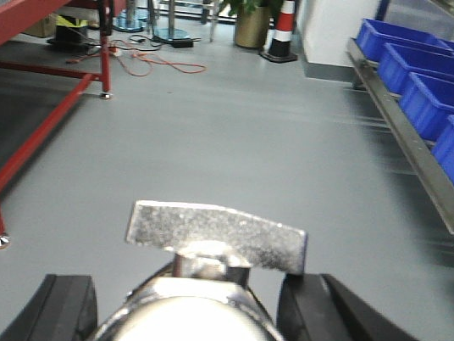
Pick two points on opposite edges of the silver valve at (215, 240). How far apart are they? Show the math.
Physical size ≈ 2.0 cm
Edge pixels: (210, 279), (221, 207)
Size in pixels = √((221 - 210)² + (279 - 207)²) = 73 px
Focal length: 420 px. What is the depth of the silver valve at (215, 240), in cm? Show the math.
Distance = focal length · physical size / size in pixels = 420 · 2.0 / 73 = 11.5 cm
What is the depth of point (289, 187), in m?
2.00
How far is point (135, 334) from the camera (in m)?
0.09
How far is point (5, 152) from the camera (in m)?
2.08
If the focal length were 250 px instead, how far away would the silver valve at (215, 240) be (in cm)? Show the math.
Distance = focal length · physical size / size in pixels = 250 · 2.0 / 73 = 6.8 cm
